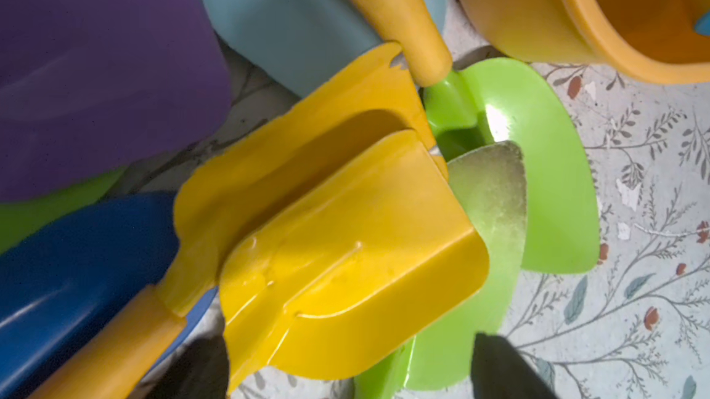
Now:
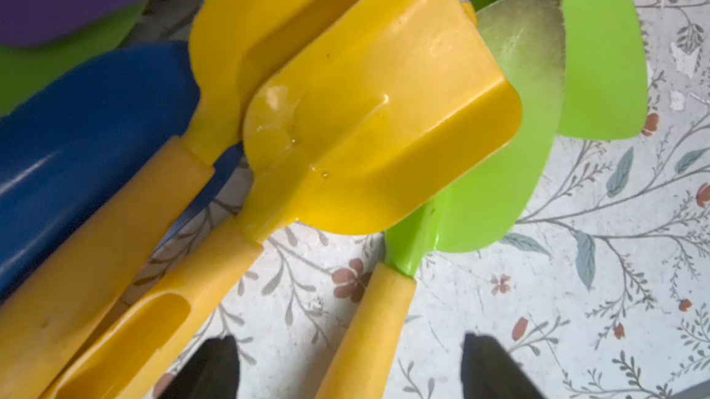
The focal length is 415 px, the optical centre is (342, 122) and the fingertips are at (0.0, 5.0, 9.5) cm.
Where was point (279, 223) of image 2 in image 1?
[250, 366]
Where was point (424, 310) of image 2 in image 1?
out of view
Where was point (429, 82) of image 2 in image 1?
[403, 231]
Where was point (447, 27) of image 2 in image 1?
[422, 184]
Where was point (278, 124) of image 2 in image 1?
[255, 268]
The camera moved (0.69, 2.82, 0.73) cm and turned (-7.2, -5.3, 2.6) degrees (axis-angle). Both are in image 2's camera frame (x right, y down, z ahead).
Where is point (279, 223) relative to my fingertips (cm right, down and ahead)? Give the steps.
Match in image 1: (250, 366)
Lens distortion: small, but non-square pixels can throw off triangulation
Depth ≈ 13.7 cm
Right of the camera ≈ -2.1 cm
Down from the camera ≈ 3.1 cm
From the fingertips = (right, down, depth) − fingertips = (-2.1, 3.1, 13.7) − (0.0, 5.0, 9.5) = (-2.1, -1.9, 4.2) cm
Between the fingers? no
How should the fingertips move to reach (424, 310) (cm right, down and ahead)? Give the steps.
Match in image 1: out of view, so can't triangulate
Depth ≈ 17.2 cm
Right of the camera ≈ 3.4 cm
Down from the camera ≈ 7.3 cm
From the fingertips = (right, down, depth) − fingertips = (3.4, 7.3, 17.2) − (0.0, 5.0, 9.5) = (3.4, 2.3, 7.7) cm
Between the fingers? no
